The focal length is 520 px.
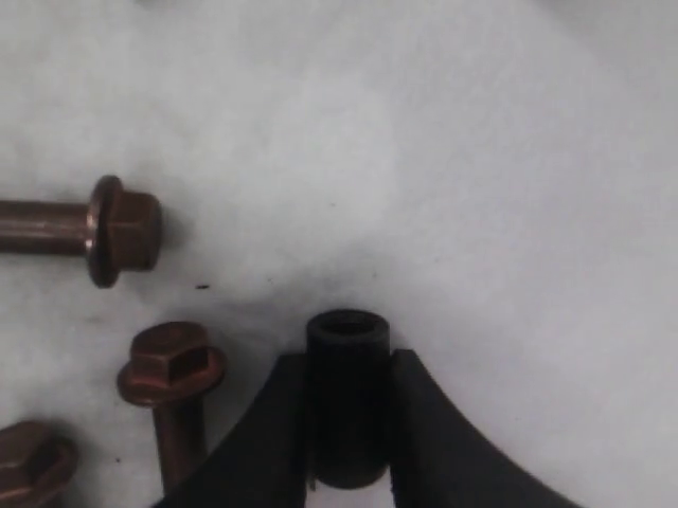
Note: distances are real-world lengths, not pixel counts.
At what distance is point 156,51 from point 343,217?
0.049 meters

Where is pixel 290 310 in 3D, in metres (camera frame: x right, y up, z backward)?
(-0.011, -0.018, -0.116)

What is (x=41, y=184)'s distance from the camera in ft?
0.319

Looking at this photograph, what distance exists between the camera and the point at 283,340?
116 mm

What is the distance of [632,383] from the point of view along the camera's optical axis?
14.7cm

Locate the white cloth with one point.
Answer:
(477, 159)

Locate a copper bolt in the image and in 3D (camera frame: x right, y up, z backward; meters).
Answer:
(171, 365), at (-0.031, -0.024, -0.095)

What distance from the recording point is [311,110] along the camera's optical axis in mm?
107

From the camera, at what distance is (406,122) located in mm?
112

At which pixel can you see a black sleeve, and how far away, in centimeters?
(349, 406), 10.1 centimeters

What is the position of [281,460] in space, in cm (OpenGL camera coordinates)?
(-0.9, -3.3, -7.6)

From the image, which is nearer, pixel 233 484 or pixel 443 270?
pixel 233 484

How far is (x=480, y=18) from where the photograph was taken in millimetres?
111

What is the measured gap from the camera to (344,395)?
0.330 ft

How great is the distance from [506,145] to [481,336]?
0.047 metres

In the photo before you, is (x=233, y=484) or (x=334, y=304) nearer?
(x=233, y=484)

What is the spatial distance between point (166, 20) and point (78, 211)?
0.038 metres

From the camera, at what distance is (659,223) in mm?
136

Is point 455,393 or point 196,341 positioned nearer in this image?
point 196,341

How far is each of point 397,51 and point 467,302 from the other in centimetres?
6.1
